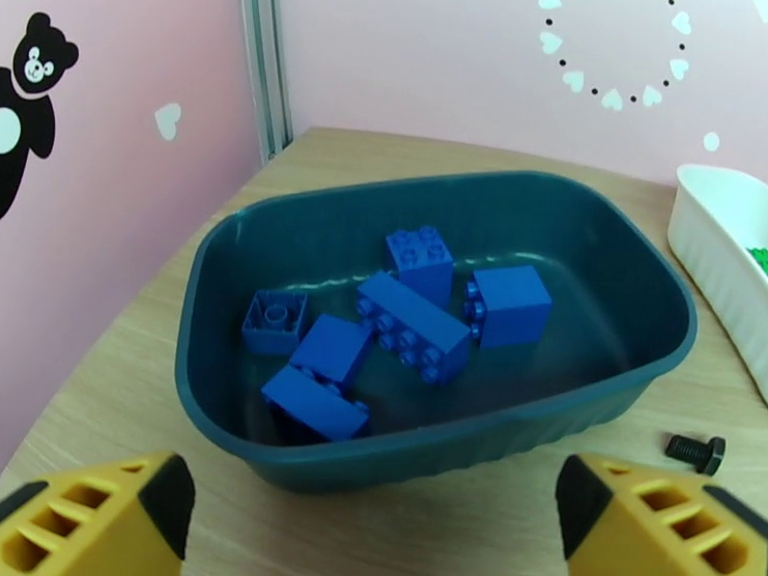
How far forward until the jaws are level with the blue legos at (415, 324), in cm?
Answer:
11.8 cm
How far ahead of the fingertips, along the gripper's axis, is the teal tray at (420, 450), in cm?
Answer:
3.3 cm
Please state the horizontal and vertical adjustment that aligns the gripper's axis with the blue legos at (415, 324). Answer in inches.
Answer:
0.8 in right, 1.4 in down
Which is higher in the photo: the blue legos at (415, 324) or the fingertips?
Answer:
the blue legos at (415, 324)
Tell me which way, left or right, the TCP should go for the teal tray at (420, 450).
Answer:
right
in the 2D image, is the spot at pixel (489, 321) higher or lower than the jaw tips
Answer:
higher
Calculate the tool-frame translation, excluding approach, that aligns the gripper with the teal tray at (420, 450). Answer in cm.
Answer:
1.4 cm right, 2.9 cm down
